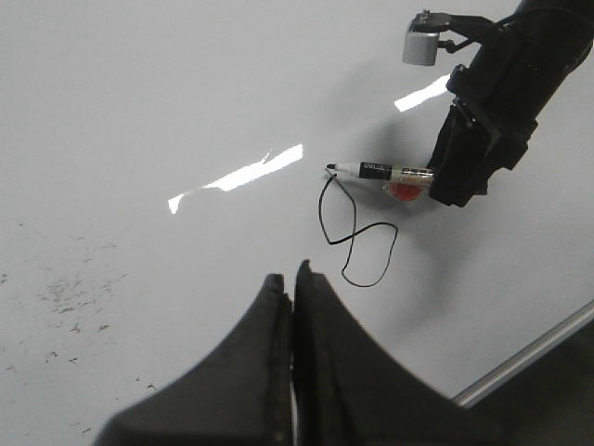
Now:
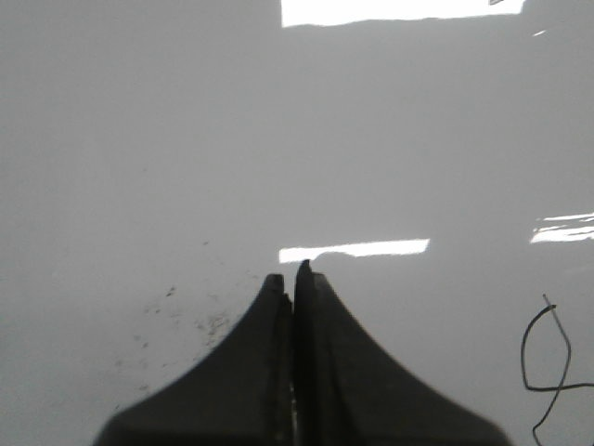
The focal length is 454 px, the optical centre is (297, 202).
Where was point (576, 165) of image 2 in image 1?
[323, 58]
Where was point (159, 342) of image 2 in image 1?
[8, 325]
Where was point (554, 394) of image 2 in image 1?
[351, 240]
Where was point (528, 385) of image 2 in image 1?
[330, 241]
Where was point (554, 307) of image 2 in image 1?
[335, 175]
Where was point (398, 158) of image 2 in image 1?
[173, 95]
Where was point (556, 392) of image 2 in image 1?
[352, 239]
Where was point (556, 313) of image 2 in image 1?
[338, 179]
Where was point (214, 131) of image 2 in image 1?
out of view
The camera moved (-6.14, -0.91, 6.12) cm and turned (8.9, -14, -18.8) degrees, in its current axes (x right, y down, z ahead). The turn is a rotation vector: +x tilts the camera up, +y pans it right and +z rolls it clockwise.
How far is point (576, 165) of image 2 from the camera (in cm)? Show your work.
Match in image 1: (323, 58)
Lens distortion: small
With the camera's turn undone = (323, 58) rotated by (-8.9, 14, 18.8) degrees = (469, 160)
Parallax in x = 469 - 576 = -107 px
Pixels from centre = 469 - 297 = 172 px
Depth = (focal length · move right - pixels from centre · move ahead) / parallax = (454 · (-6.14) - 172 · 6.12) / (-107) = (-2787.56 - 1052.64) / (-107) = -3840.2 / (-107) = 35.9 cm
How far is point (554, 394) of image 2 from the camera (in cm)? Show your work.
Match in image 1: (351, 240)
Lens distortion: small
With the camera's turn undone = (351, 240) rotated by (-8.9, 14, 18.8) degrees = (442, 352)
Parallax in x = 442 - 554 = -112 px
Pixels from centre = 442 - 297 = 145 px
Depth = (focal length · move right - pixels from centre · move ahead) / parallax = (454 · (-6.14) - 145 · 6.12) / (-112) = (-2787.56 - 887.4) / (-112) = -3674.96 / (-112) = 32.8 cm
